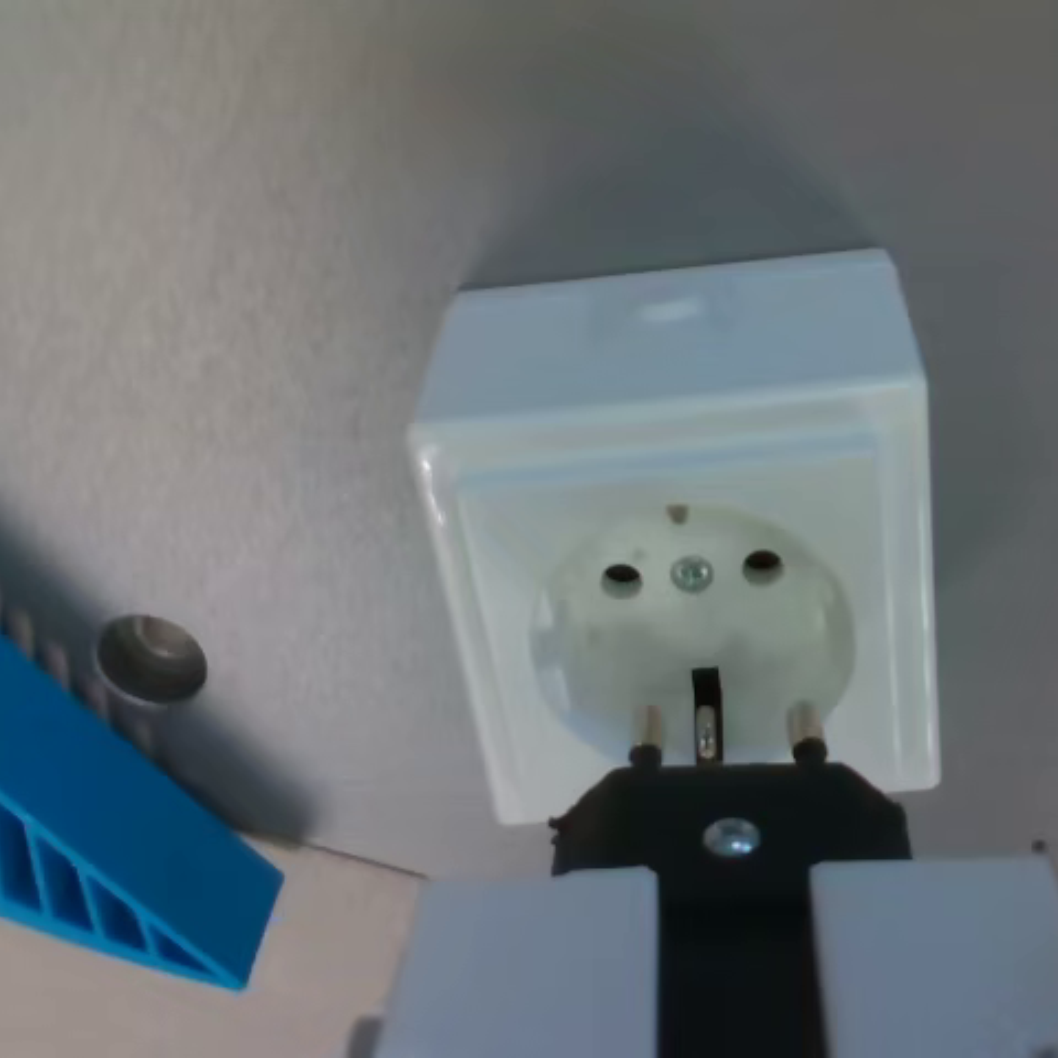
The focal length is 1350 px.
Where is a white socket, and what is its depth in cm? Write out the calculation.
Position in the image: (660, 428)
Edges: (438, 558), (928, 516)
Apparent span = √((928 − 438)² + (558 − 516)²) = 492 px
Actual span ≈ 5.8 cm
Depth = focal length × actual span ÷ apparent span = 1350 × 5.8 ÷ 492 = 15.9 cm
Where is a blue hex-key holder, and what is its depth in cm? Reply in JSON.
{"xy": [111, 860], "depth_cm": 21.2}
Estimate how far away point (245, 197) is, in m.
0.188
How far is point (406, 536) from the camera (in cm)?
21.5
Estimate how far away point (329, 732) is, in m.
0.234
